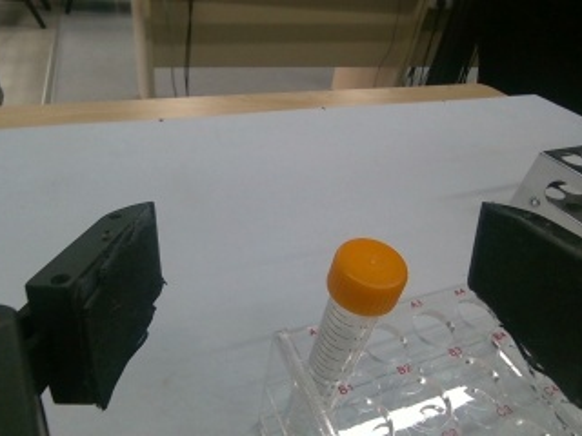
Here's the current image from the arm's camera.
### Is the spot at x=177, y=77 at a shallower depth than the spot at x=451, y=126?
no

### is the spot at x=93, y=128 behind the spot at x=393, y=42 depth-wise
no

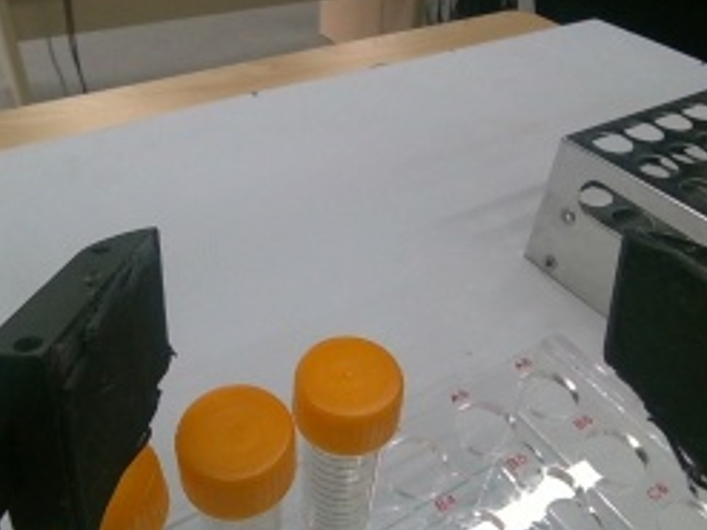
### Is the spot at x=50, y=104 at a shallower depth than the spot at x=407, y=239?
no

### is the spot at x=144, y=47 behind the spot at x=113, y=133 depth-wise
yes

